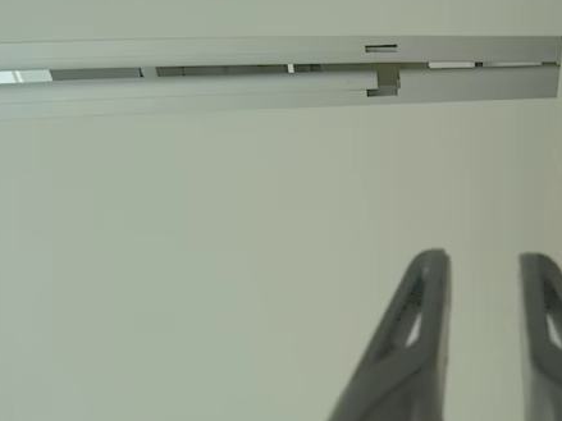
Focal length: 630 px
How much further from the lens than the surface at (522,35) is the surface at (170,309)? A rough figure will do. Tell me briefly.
8 inches.
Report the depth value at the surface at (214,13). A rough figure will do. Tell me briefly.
It's roughly 28 inches from the lens.
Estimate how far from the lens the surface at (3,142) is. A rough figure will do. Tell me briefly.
Close to 31 inches.
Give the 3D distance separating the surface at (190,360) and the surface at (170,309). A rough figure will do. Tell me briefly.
Close to 3 inches.
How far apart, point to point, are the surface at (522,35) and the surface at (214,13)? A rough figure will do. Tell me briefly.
Just about 13 inches.
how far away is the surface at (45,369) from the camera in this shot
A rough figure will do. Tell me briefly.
Roughly 37 inches from the viewpoint.
